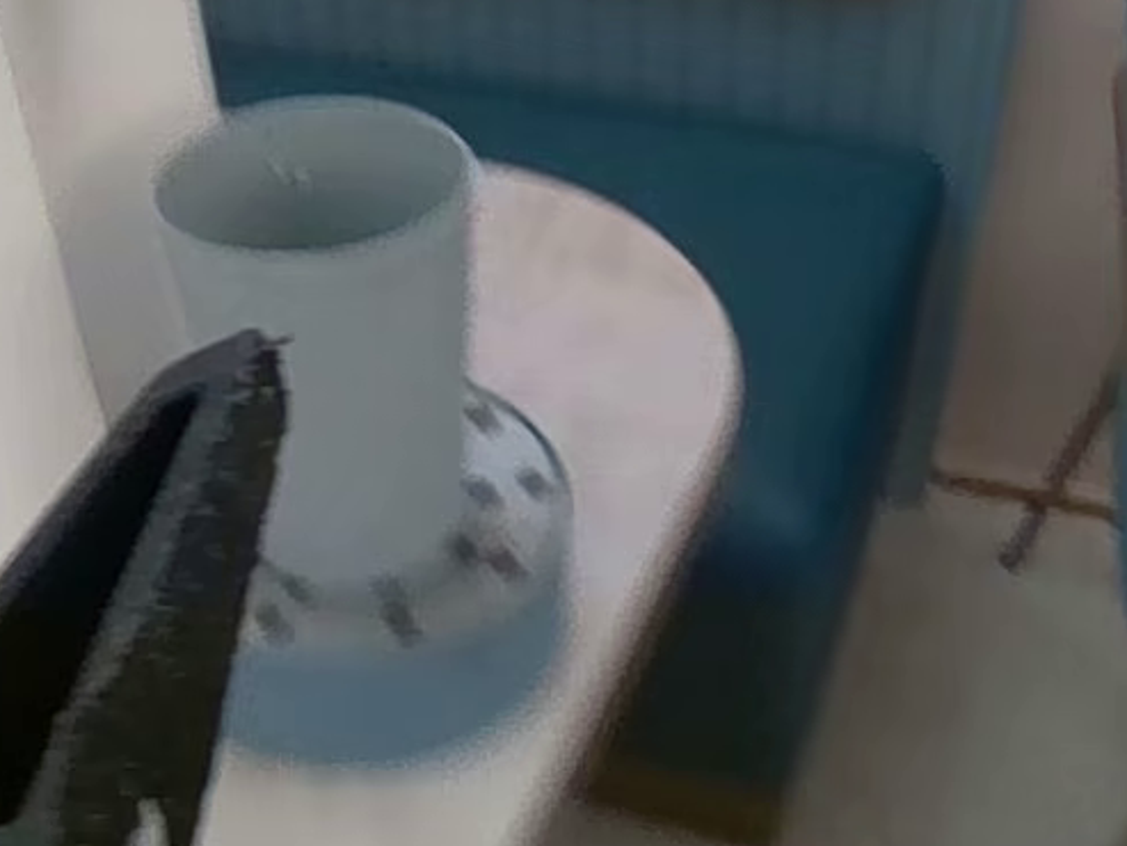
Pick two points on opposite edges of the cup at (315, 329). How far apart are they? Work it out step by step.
True span ~ 13.5 cm
Edge pixels: (315, 99), (315, 581)
Span in the image = 581 - 99 = 482 px
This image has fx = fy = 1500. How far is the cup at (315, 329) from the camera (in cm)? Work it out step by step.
Distance from the camera = focal length * true span / span in the image = 1500 * 13.5 / 482 = 42.0 cm
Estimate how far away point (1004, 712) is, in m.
1.489
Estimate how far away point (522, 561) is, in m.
0.444
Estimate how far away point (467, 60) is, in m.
1.495
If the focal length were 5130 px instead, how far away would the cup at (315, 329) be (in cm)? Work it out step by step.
Distance from the camera = focal length * true span / span in the image = 5130 * 13.5 / 482 = 143.7 cm
